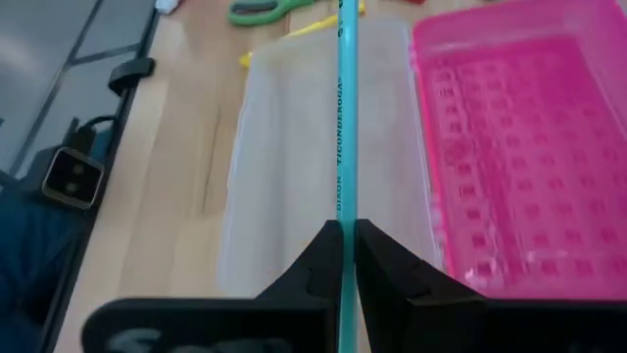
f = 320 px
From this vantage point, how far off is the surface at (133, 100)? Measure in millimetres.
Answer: 351 mm
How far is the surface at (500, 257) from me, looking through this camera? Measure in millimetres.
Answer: 186 mm
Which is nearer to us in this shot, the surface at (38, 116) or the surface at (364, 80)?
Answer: the surface at (364, 80)
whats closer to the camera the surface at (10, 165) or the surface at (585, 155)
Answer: the surface at (585, 155)
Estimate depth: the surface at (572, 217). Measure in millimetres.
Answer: 186 mm
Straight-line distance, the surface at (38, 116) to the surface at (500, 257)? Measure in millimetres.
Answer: 2374 mm
